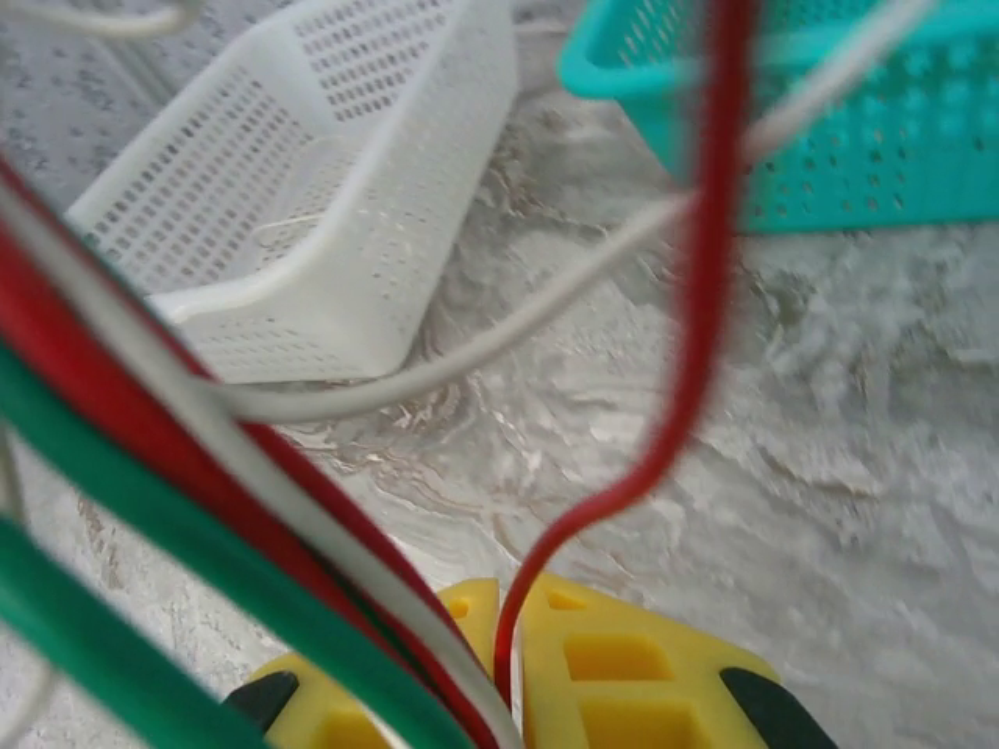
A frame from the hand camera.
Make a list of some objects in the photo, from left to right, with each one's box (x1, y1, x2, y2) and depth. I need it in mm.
1. white plastic basket: [69, 0, 517, 382]; 484 mm
2. teal plastic basket: [559, 0, 999, 233]; 201 mm

